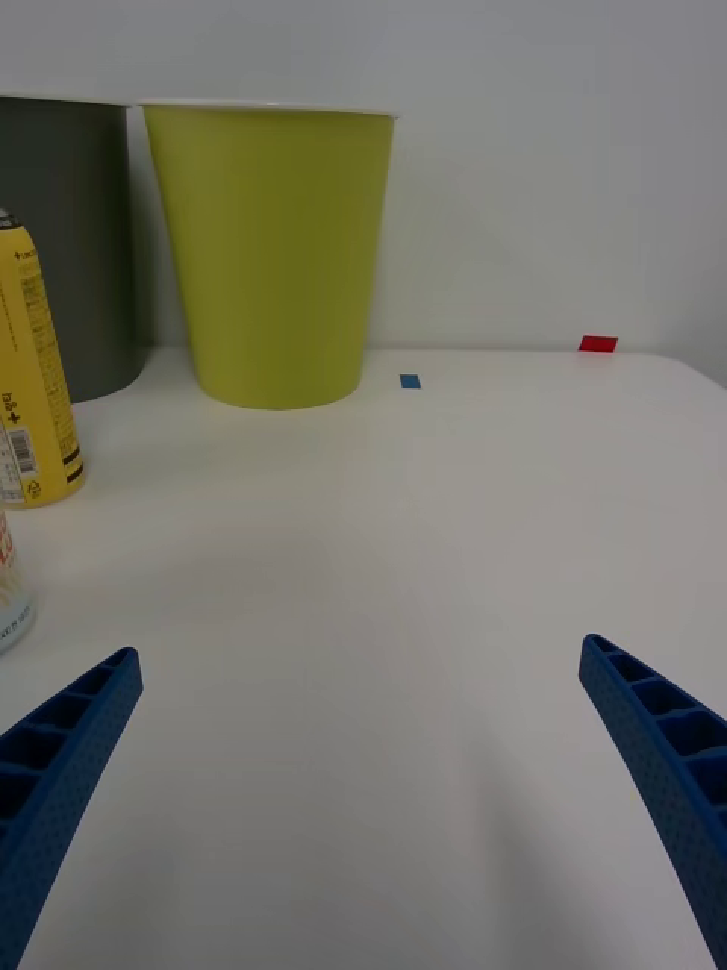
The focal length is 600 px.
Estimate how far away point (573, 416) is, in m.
0.544
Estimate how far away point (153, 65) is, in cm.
53.6
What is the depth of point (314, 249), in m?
0.459
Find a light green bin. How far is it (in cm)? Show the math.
Pixel: (273, 244)
Edges: (250, 407), (269, 107)
Size in pixels = √((269 - 250)² + (407 - 107)²) = 301 px
Physical size ≈ 22.9 cm
Depth = focal length × physical size / size in pixels = 600 × 22.9 / 301 = 45.6 cm
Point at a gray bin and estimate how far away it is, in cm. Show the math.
Pixel: (68, 176)
Edges: (59, 101), (79, 400)
Size in pixels = √((79 - 59)² + (400 - 101)²) = 300 px
Physical size ≈ 22.7 cm
Depth = focal length × physical size / size in pixels = 600 × 22.7 / 300 = 45.4 cm
